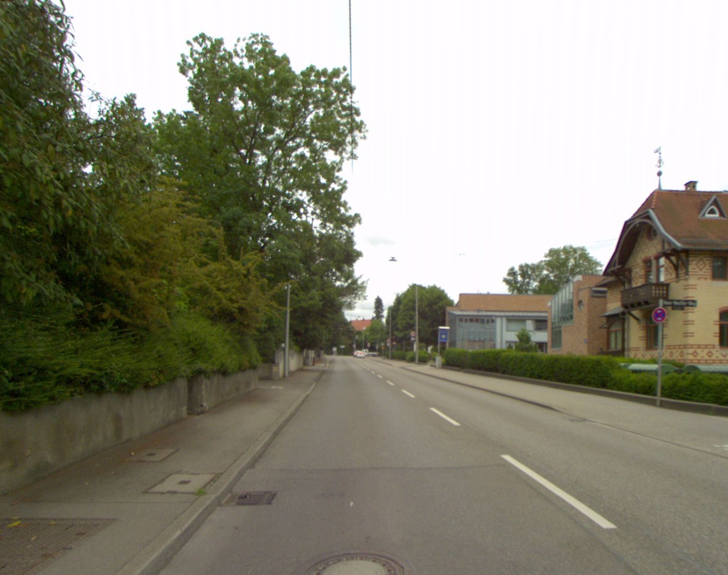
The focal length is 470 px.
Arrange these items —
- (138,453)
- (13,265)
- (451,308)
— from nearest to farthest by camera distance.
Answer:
(13,265)
(138,453)
(451,308)

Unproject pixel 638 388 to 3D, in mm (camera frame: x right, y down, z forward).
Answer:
(8316, 3057, 13766)

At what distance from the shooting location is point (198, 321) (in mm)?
12807

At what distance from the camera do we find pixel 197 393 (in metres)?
10.6

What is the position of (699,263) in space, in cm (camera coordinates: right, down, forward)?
(1749, -117, 2463)

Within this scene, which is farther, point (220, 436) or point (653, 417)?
point (653, 417)

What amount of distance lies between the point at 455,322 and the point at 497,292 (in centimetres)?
923

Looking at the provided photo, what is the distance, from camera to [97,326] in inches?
253

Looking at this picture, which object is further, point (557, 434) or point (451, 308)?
point (451, 308)

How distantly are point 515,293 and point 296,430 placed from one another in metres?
60.3

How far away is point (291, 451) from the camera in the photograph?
7.77 m

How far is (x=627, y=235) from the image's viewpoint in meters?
29.7

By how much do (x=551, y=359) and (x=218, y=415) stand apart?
15246mm

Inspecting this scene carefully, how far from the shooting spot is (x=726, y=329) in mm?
24408

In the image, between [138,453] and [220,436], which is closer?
[138,453]

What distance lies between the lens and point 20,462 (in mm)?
4818

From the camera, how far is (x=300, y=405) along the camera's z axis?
44.4 feet

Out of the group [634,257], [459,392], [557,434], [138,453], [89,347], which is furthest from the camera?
[634,257]

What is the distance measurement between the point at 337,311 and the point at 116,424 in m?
30.5

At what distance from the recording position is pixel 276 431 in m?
9.18

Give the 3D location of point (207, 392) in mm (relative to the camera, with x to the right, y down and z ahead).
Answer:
(-3738, 2523, 11100)

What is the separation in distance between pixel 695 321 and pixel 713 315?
0.97 meters

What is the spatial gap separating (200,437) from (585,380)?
13.8 meters
